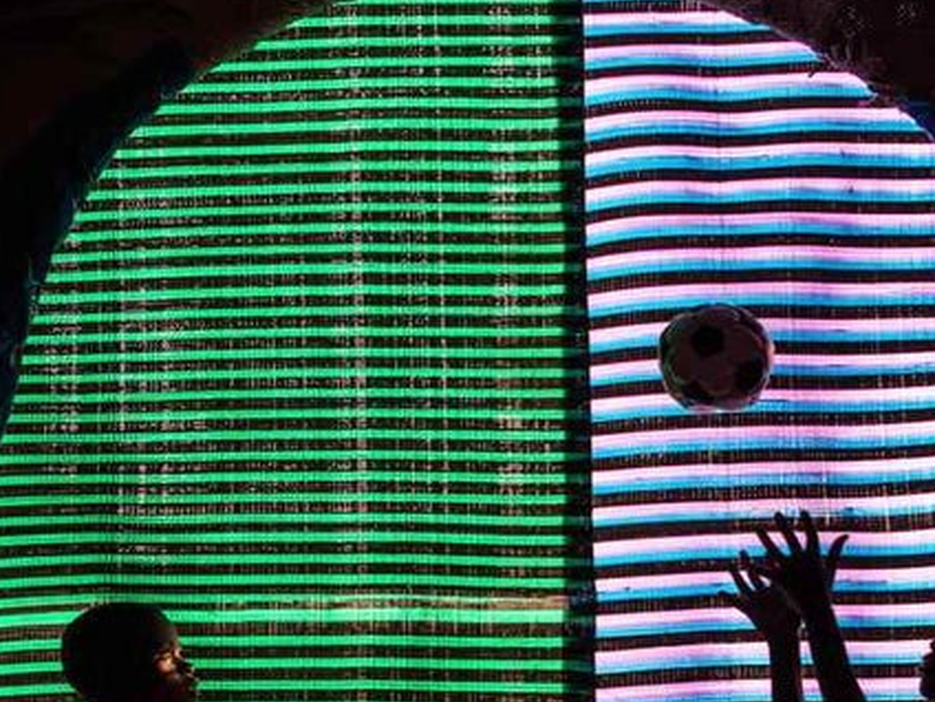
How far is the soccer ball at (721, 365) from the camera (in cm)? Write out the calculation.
Endpoints: (657, 358), (773, 358)
True size ≈ 24.5 cm
Size in pixels = 773 - 657 = 116 px
Focal length ≈ 1950 px
Distance = focal length · true size / size in pixels = 1950 · 24.5 / 116 = 411.9 cm
